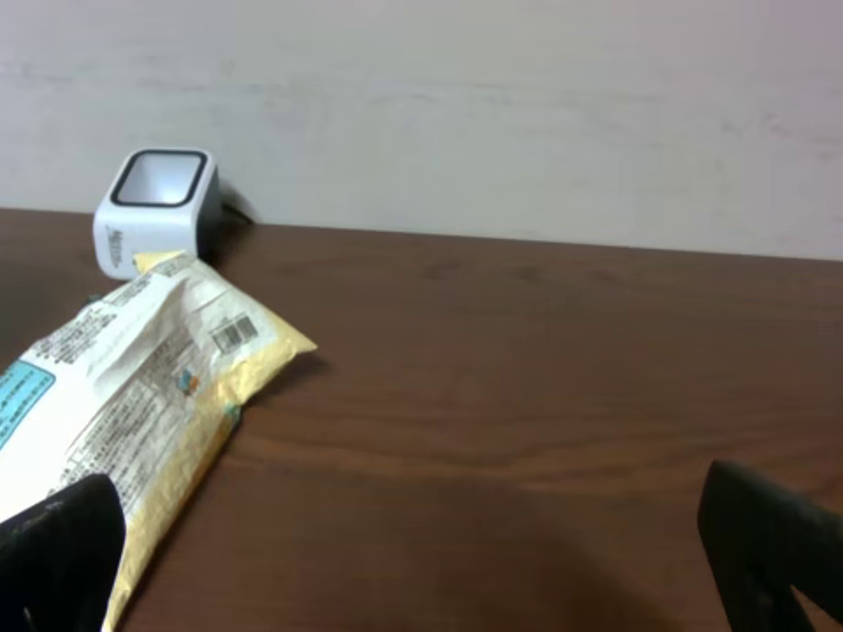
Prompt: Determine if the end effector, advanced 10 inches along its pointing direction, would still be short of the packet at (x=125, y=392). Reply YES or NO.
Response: NO

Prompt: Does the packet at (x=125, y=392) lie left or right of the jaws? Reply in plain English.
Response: To line up with the packet at (x=125, y=392), the gripper must shift left.

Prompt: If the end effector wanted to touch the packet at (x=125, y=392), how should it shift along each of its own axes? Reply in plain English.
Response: Measured from the fingertips in the tool frame, the packet at (x=125, y=392) lies 5.3 inches left, 3.1 inches down and 6.5 inches forward.

